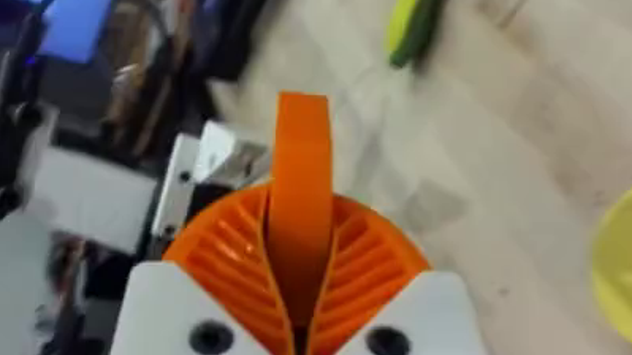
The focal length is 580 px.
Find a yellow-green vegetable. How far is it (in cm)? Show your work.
Location: (417, 10)
Opposite edges: (393, 9), (440, 23)
Apparent span = sqrt((440 - 393)**2 + (23 - 9)**2) = 49 px
Actual span ~ 4.2 cm
Distance from the camera = focal length * actual span / apparent span = 580 * 4.2 / 49 = 49.7 cm
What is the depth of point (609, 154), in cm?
33.1
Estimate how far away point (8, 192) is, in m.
0.411
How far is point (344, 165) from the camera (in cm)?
57.4
